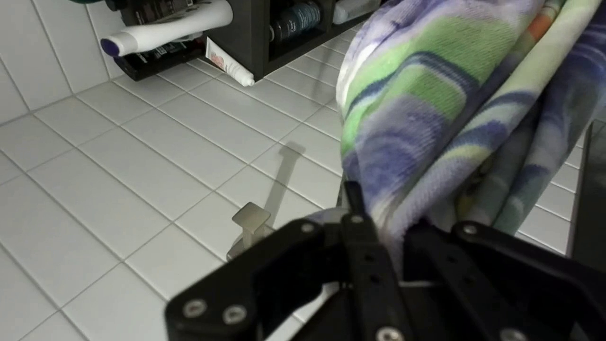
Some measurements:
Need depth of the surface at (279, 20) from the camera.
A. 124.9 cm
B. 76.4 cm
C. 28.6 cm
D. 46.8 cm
B.

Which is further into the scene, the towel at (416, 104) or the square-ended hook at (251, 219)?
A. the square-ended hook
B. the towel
A.

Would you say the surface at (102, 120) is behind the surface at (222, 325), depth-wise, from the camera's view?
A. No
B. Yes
B.

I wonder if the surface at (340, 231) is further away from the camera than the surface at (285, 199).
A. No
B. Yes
A.

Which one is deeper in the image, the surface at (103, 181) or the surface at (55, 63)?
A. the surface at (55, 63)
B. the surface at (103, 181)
A.

